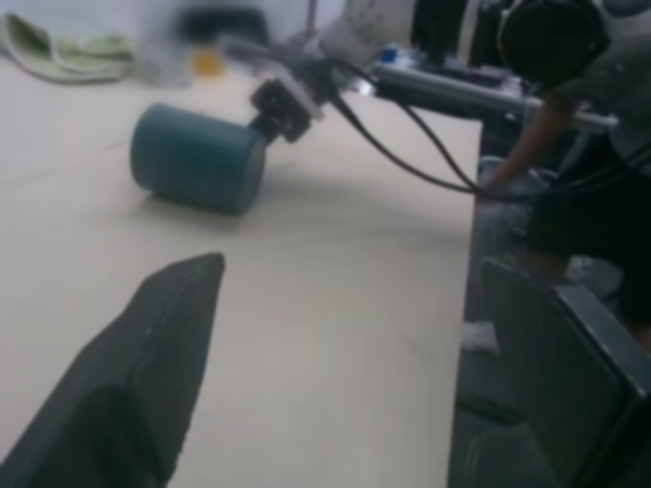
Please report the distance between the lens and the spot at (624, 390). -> 5.7 centimeters.
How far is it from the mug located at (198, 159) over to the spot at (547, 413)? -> 29.9 centimeters.
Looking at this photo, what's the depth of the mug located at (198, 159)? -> 31.7 centimeters.
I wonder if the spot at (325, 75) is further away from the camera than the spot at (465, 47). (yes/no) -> Yes.
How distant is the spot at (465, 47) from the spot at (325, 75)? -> 12.0 centimeters.
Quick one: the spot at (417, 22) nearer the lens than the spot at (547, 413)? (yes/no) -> No.
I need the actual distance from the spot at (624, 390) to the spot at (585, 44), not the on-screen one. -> 29.1 centimeters.
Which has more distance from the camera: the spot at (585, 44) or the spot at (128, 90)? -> The spot at (128, 90).
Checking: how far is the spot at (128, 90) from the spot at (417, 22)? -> 45.2 centimeters.
